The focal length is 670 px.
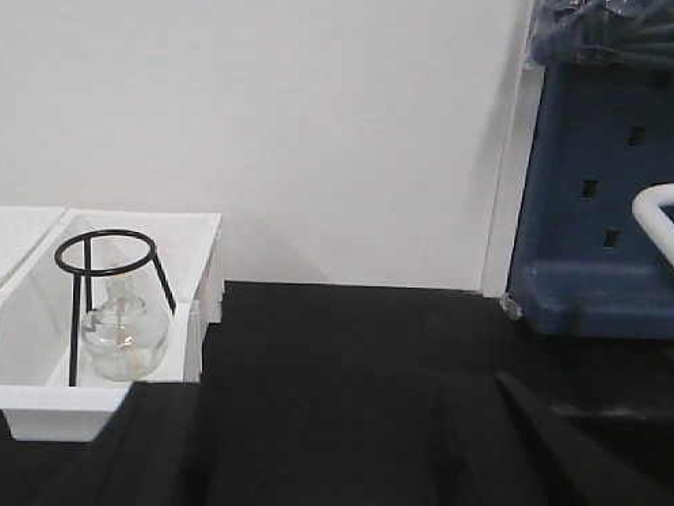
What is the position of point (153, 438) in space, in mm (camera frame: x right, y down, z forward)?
(-26, 26, 93)

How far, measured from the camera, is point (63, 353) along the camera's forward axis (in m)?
0.61

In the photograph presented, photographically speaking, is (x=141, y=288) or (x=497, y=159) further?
(x=497, y=159)

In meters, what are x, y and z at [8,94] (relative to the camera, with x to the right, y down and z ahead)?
(-0.340, -0.165, 0.689)

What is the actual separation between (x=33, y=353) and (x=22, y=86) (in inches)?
11.57

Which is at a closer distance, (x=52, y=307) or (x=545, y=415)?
(x=545, y=415)

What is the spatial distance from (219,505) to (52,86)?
0.46 m

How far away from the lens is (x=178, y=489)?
8.5 cm

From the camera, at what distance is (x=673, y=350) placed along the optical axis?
0.69 metres

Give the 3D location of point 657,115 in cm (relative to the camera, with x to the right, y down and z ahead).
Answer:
(31.1, -13.4, 66.5)

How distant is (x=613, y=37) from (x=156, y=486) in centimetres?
58.5

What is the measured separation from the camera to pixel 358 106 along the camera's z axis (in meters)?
0.69

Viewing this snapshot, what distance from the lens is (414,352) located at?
67.3cm

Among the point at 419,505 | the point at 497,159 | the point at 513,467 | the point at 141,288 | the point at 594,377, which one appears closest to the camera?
the point at 513,467

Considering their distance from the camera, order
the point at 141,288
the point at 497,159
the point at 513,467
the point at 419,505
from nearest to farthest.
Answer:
the point at 513,467 < the point at 419,505 < the point at 141,288 < the point at 497,159

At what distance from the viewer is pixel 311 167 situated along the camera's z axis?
72.4 centimetres

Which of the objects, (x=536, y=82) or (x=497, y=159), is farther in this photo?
(x=497, y=159)

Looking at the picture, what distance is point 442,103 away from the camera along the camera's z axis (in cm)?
69.2

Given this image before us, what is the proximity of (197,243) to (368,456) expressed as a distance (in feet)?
0.91

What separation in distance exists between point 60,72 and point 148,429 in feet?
2.20

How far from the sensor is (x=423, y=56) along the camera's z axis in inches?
26.41

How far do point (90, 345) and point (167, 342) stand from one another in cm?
7.2

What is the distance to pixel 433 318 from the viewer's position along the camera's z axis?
731 mm
